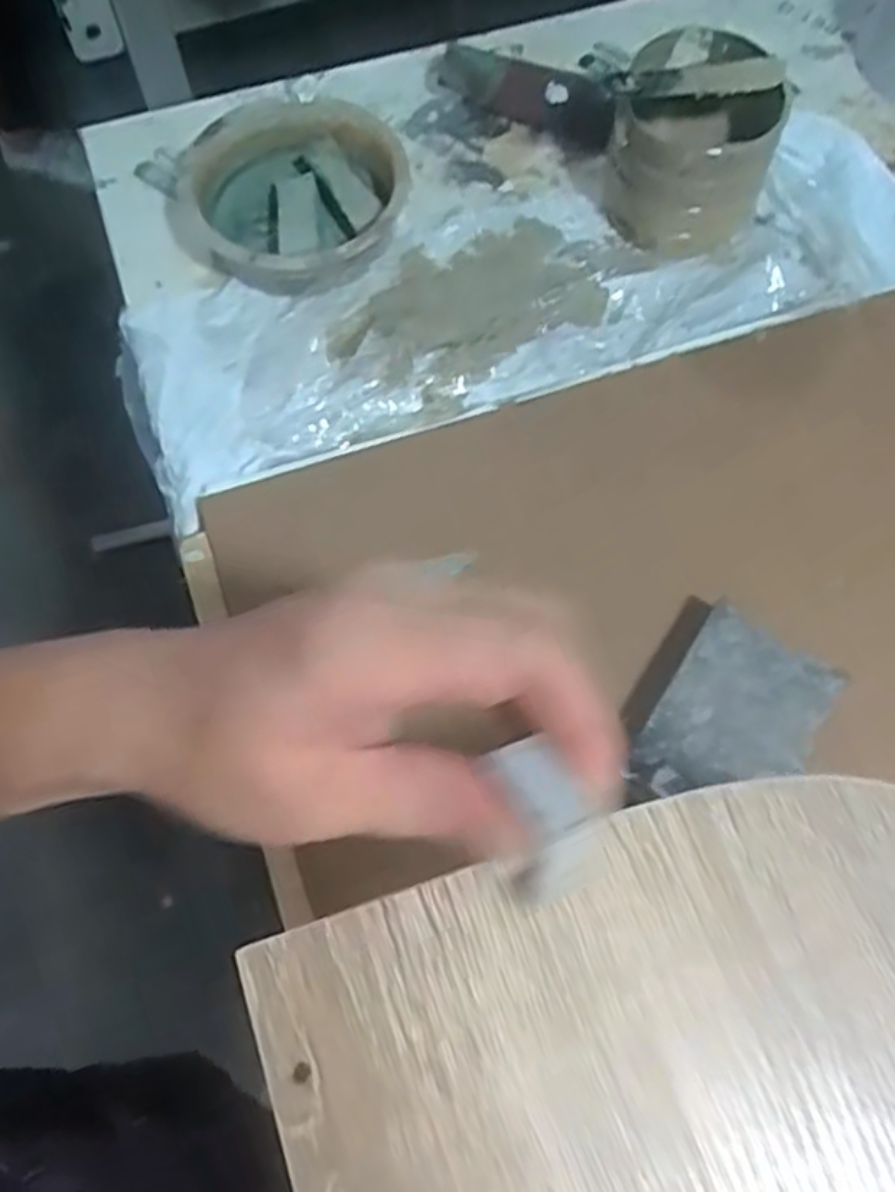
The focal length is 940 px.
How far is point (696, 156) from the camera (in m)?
0.490
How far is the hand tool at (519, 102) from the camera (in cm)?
59.3
